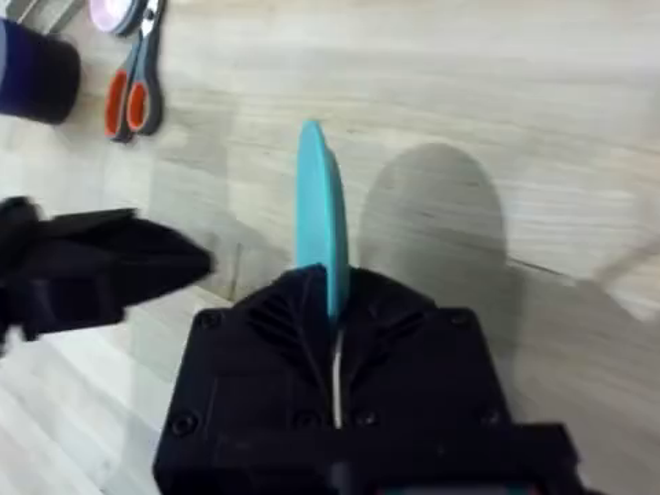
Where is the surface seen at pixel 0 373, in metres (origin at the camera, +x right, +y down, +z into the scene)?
(-0.407, 0.156, 0.623)

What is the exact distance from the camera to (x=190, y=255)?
301mm

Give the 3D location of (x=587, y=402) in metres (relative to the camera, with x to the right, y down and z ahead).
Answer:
(0.124, 0.074, 0.243)

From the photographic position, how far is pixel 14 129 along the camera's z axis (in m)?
0.638

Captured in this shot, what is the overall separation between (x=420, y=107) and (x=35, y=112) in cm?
44.4

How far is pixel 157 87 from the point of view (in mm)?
456

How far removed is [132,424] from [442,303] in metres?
0.322

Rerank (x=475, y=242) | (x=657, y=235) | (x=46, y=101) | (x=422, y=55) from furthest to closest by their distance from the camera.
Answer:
1. (x=46, y=101)
2. (x=422, y=55)
3. (x=475, y=242)
4. (x=657, y=235)

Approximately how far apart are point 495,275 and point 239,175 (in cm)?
21.0

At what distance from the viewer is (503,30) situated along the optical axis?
27.0cm

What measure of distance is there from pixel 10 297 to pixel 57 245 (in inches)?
1.45

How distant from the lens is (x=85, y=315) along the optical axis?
0.867 feet

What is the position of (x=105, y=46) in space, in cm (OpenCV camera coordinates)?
(-23.2, -20.9, 51.7)

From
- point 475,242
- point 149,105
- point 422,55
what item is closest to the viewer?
point 475,242

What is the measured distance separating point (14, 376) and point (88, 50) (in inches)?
15.30

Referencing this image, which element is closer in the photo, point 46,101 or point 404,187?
point 404,187

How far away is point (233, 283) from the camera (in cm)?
38.9

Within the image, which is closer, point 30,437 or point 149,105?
point 149,105

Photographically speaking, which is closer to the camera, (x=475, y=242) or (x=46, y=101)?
(x=475, y=242)

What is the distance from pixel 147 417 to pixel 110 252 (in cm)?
23.1

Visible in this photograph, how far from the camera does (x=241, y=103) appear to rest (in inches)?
15.41

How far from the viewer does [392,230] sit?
1.009 feet

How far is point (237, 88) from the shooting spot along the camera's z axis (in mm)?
394
